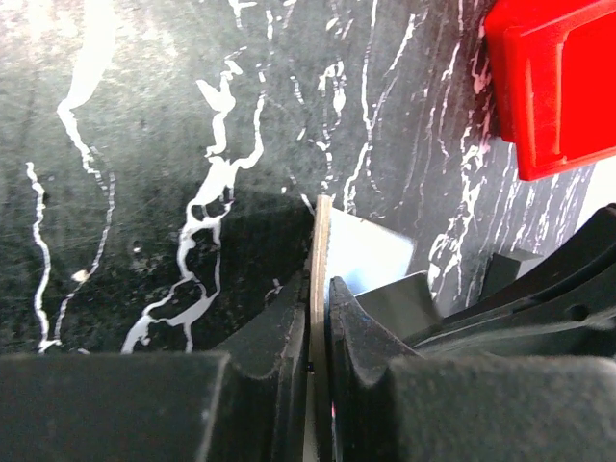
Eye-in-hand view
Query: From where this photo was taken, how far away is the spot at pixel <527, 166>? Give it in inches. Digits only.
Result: 10.8
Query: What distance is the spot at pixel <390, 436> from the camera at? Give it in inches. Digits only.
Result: 1.3
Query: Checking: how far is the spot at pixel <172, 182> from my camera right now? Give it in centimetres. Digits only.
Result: 12.5
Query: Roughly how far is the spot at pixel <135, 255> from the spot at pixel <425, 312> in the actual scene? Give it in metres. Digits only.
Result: 0.145
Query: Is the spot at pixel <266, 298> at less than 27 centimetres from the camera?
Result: Yes.
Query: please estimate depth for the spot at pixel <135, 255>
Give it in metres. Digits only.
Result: 0.124
